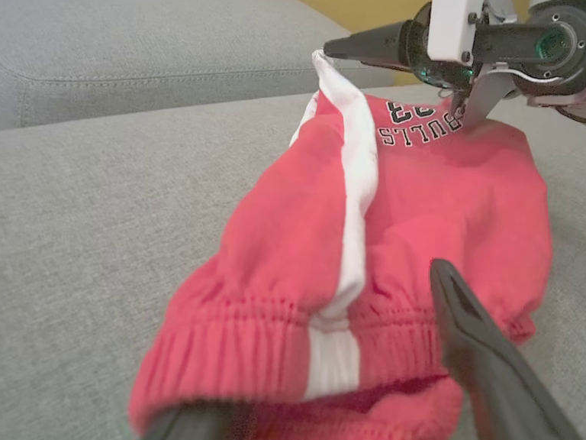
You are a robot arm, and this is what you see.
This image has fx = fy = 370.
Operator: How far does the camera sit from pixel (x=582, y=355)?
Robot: 15.5 cm
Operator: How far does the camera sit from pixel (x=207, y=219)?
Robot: 19.5 cm
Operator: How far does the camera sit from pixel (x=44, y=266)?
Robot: 16.4 cm
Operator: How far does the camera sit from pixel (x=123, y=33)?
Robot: 45.6 cm
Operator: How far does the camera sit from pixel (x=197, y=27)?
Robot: 50.2 cm
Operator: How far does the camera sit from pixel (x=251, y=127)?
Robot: 28.3 cm
